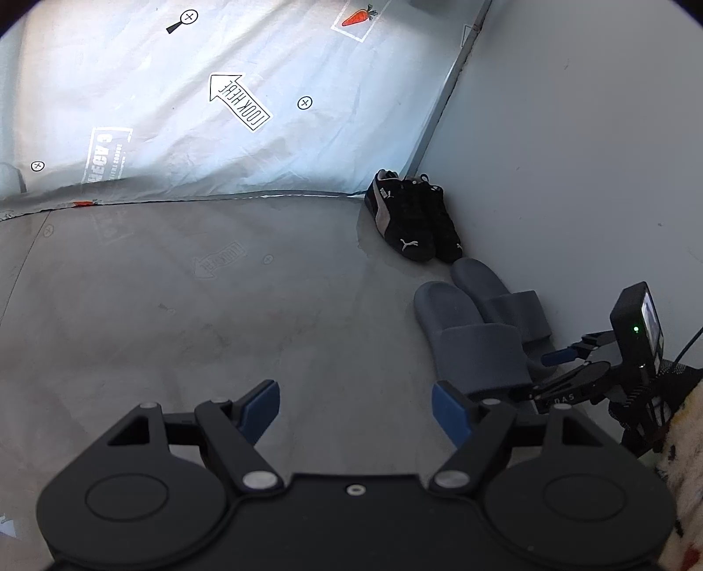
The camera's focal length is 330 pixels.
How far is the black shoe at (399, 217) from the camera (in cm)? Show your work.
Actual size ~ 9.1 cm
Opposite edges: (377, 228), (421, 207)
Size in the image = sqrt((421 - 377)**2 + (228 - 207)**2) = 49 px
Depth = focal length * actual size / size in the image = 330 * 9.1 / 49 = 61.3 cm
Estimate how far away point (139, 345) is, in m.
0.283
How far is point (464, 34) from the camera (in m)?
0.482
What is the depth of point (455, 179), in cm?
62.5
